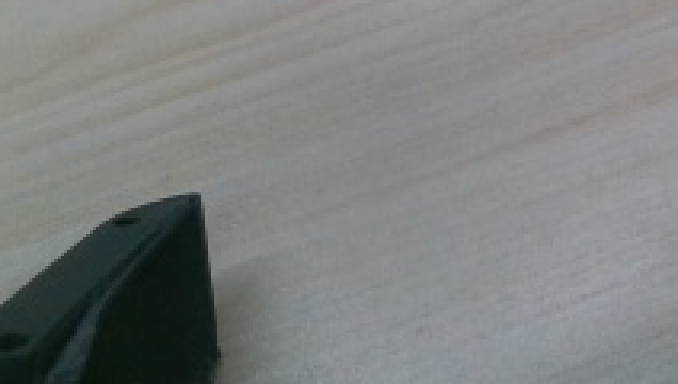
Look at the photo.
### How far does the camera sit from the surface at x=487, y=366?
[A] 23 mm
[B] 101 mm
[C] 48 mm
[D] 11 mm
[B]

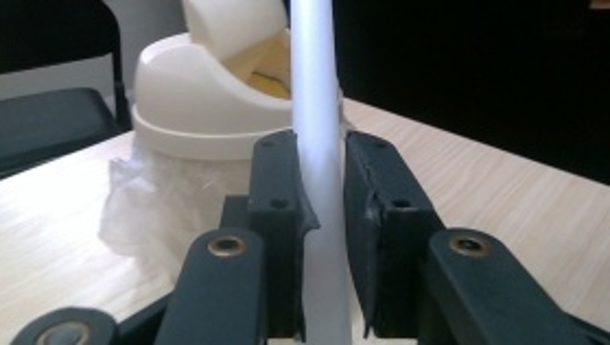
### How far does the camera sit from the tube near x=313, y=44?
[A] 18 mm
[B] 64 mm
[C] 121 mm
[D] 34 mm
[C]

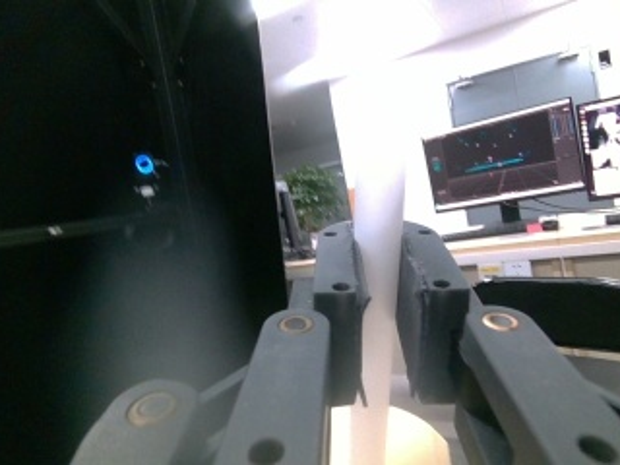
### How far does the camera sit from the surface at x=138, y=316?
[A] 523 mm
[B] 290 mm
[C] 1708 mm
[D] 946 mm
[C]

